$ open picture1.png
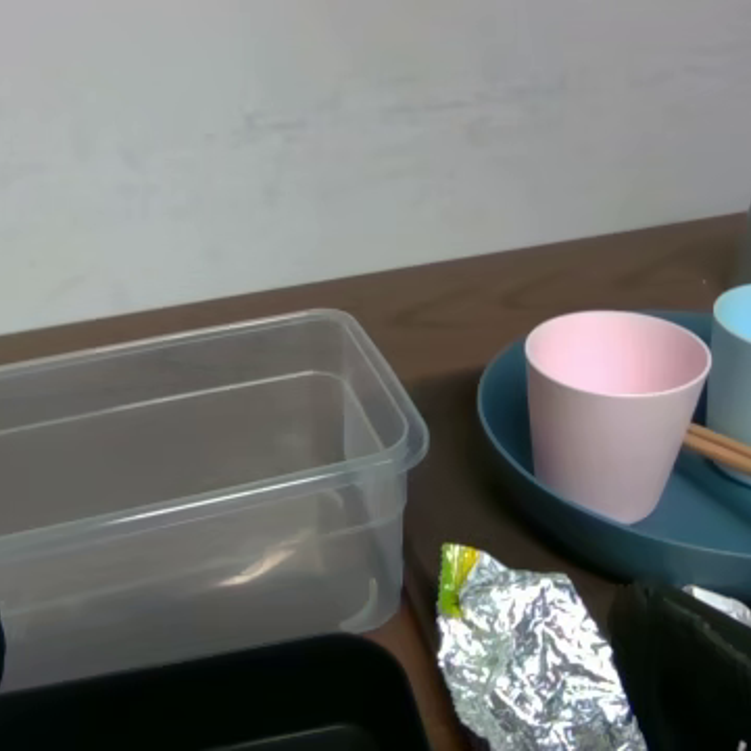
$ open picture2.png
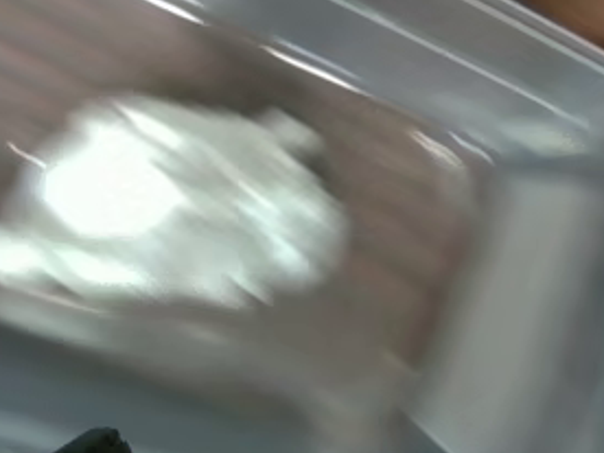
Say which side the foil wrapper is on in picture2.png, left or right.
left
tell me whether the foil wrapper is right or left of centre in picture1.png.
right
